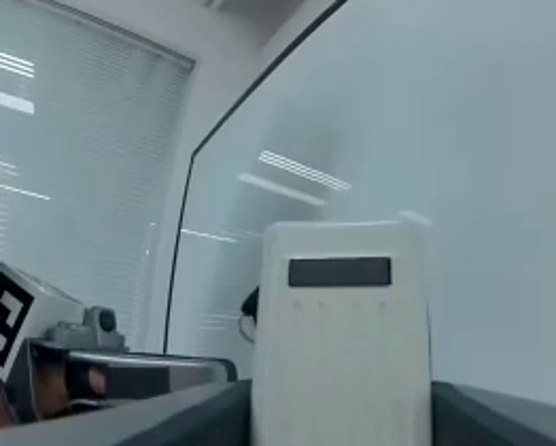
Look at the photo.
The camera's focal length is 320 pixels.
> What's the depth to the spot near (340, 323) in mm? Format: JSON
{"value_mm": 89}
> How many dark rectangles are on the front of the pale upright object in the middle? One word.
One
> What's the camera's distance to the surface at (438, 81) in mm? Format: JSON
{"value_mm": 242}
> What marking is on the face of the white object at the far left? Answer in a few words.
A black-and-white square pattern
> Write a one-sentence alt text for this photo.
A pale upright object with a dark rectangle near its top stands in front of a large glossy panel reflecting ceiling lights.
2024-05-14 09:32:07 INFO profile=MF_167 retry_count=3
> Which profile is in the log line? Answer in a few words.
MF_167
